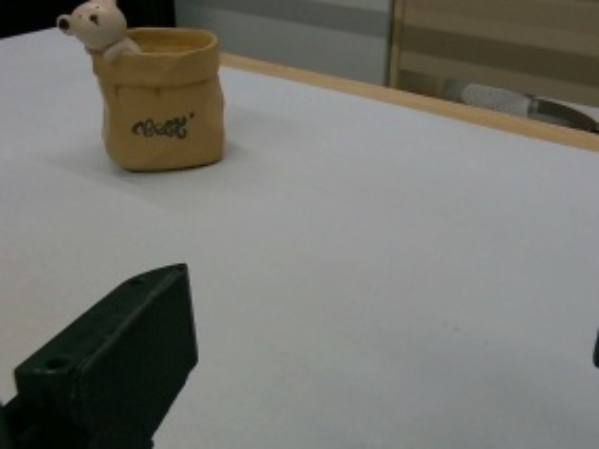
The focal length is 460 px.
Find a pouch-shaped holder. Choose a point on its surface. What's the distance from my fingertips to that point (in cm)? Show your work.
Where the fingertips would meet: pixel (389, 279), depth ≈ 11.2 cm
Pouch-shaped holder: pixel (159, 85), depth ≈ 27.3 cm
Forward = object depth − fingertip depth = 27.3 − 11.2 = 16.1 cm
Right of the fingertips ≈ -12.5 cm
Down from the fingertips ≈ -10.6 cm
Total distance = √(forward² + right² + down²) = √(16.1² + (-12.5)² + (-10.6)²) = 23.0 cm
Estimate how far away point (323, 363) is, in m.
0.190
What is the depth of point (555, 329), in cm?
21.0
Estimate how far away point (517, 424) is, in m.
0.171
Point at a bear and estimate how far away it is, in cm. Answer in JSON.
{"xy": [95, 22], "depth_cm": 24.6}
